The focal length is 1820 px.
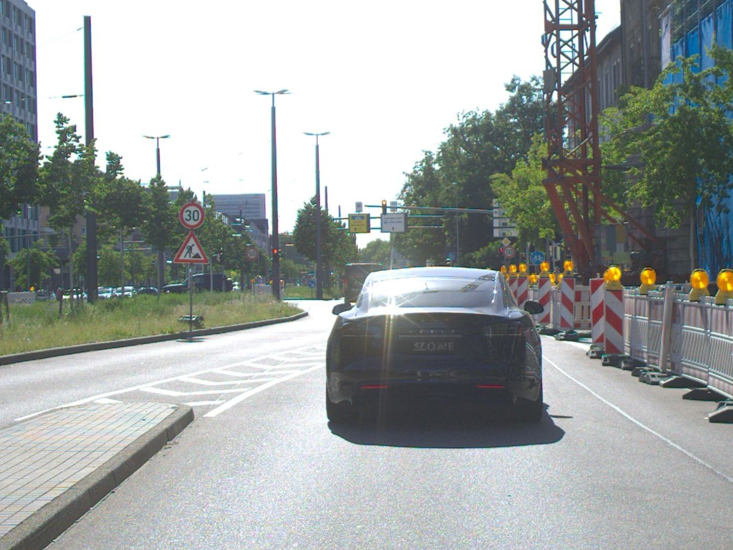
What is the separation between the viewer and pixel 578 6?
47832mm

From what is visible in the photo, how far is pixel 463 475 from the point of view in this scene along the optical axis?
12609 millimetres

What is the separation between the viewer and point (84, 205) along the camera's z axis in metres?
54.2

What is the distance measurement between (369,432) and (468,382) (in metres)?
1.02

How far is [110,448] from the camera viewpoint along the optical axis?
13.4 metres

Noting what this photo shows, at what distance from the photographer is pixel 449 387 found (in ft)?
50.9

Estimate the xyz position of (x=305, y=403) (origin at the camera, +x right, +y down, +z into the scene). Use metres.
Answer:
(-0.63, 1.33, 19.04)

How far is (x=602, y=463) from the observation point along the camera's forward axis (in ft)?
43.4

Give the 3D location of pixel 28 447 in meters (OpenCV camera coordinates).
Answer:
(-2.53, 1.28, 13.68)

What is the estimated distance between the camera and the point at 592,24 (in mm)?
48199

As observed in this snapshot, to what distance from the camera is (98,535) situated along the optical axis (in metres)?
10.1

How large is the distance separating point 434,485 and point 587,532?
2.21 meters

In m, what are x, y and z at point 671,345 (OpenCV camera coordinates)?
(3.94, 0.90, 23.44)

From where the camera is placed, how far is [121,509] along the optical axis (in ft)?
36.1

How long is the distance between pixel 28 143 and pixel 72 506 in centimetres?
3392

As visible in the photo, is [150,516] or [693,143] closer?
[150,516]

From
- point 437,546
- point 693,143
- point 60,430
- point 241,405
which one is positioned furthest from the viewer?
point 693,143

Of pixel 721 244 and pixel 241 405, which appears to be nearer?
pixel 241 405

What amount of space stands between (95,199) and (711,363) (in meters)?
34.6

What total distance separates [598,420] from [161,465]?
500 centimetres

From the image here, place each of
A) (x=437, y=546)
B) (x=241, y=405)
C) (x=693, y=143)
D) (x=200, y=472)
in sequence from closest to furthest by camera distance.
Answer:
(x=437, y=546) < (x=200, y=472) < (x=241, y=405) < (x=693, y=143)

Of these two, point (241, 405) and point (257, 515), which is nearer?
point (257, 515)

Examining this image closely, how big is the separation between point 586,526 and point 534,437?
4929mm
